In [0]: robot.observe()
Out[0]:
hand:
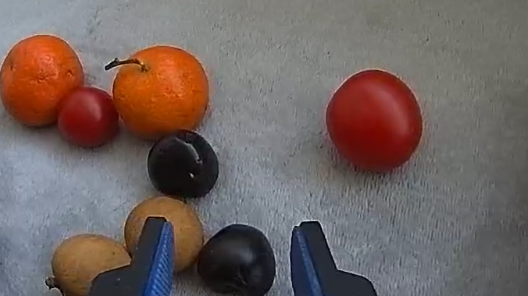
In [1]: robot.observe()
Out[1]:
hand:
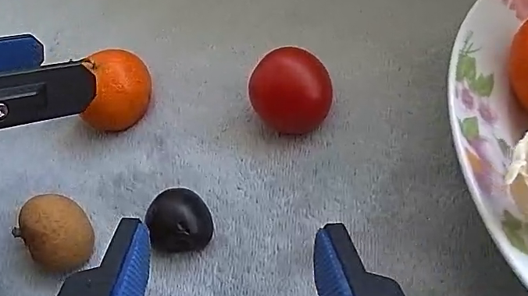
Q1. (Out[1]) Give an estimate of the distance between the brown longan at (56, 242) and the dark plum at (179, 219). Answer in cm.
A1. 4.5 cm

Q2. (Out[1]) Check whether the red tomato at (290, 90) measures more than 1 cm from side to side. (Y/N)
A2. Y

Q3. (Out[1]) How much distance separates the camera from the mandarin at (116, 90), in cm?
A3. The depth is 19.7 cm.

